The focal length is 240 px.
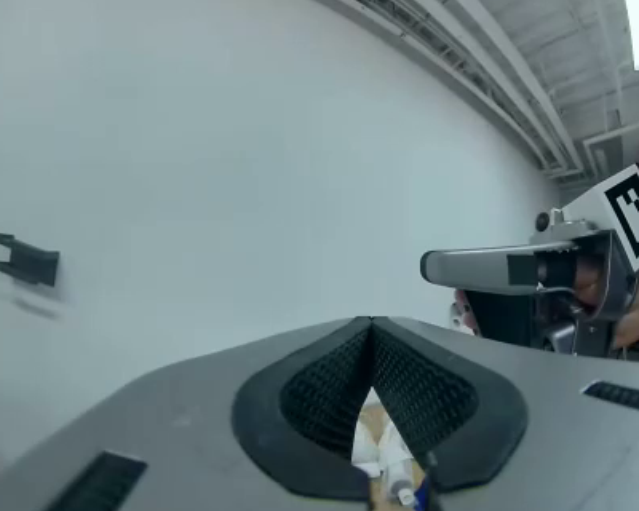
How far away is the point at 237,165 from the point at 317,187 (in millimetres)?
283

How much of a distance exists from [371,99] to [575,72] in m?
2.079

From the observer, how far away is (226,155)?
70.0 cm

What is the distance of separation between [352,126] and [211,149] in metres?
0.567

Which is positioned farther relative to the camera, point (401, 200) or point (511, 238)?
point (511, 238)

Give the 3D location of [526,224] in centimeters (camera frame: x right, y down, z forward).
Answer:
(191.1, -20.1, 174.7)

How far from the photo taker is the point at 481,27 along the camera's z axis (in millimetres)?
833

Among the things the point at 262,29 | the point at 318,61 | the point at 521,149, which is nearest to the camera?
the point at 262,29

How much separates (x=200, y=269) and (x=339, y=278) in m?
0.452

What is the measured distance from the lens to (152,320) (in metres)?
0.627

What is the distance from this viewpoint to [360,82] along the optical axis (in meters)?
0.926

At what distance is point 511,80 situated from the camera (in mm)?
1106

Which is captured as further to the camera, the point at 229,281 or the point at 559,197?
the point at 559,197

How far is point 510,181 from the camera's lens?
1623mm

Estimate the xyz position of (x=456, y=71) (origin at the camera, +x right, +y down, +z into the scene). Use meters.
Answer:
(0.867, -1.181, 1.101)

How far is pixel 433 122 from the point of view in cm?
115.9

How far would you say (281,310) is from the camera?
30.93 inches

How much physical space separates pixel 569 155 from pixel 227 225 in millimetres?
3481

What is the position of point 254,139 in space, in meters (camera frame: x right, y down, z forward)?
(-0.225, -0.371, 0.736)

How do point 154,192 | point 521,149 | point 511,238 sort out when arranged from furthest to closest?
point 521,149
point 511,238
point 154,192

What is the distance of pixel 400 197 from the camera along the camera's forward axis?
1017mm

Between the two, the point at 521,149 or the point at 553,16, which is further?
the point at 521,149

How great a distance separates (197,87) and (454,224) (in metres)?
1.345
